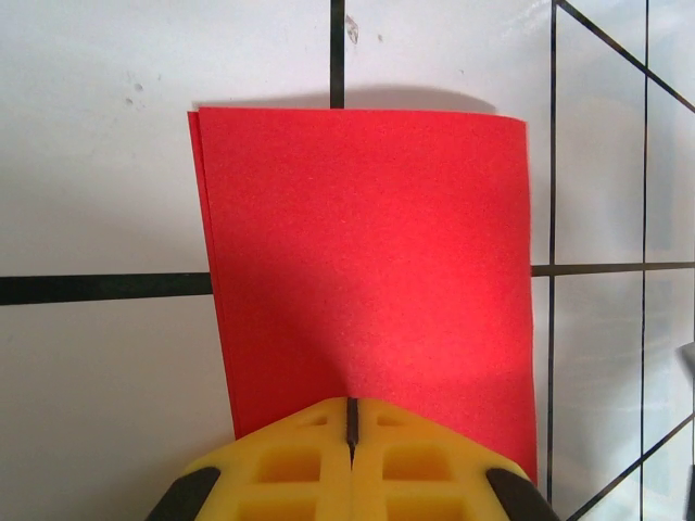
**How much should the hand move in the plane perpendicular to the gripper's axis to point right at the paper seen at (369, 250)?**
0.4 cm to the right, then 3.4 cm up

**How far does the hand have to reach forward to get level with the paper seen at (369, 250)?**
1.5 cm

